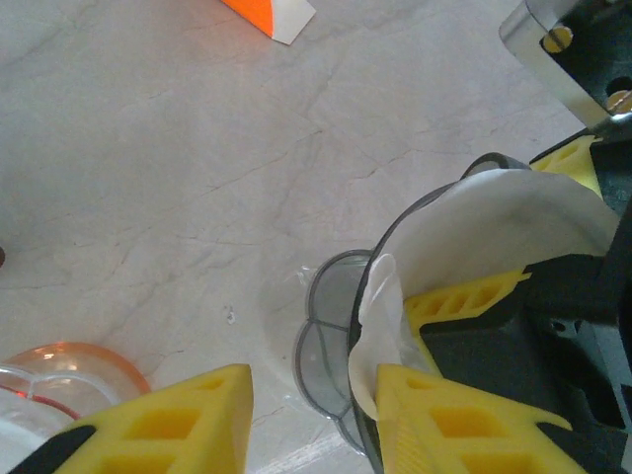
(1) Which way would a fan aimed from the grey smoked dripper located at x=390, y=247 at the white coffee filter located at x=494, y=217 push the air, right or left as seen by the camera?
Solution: right
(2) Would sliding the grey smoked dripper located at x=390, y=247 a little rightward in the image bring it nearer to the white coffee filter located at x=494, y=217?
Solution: yes
